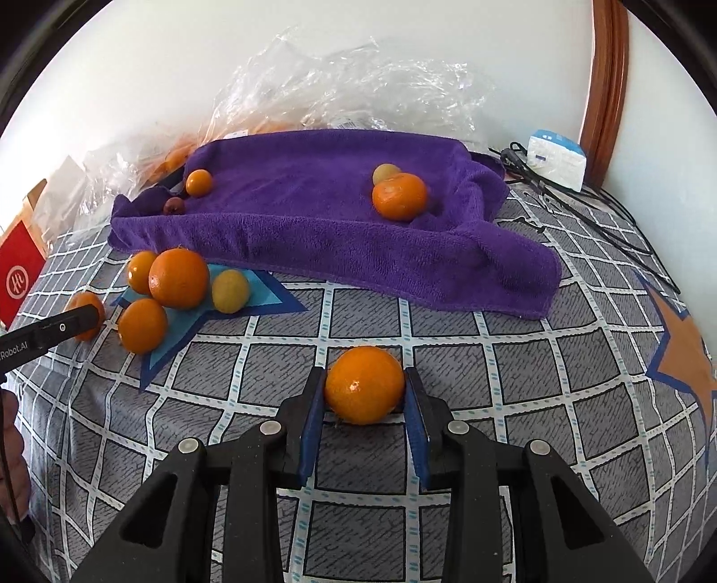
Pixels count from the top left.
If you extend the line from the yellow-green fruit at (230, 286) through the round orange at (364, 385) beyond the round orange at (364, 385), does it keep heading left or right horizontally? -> right
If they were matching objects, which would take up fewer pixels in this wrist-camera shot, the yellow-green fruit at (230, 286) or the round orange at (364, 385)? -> the yellow-green fruit
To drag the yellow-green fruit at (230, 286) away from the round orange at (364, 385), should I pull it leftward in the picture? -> yes
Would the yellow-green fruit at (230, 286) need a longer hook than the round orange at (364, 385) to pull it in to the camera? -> yes
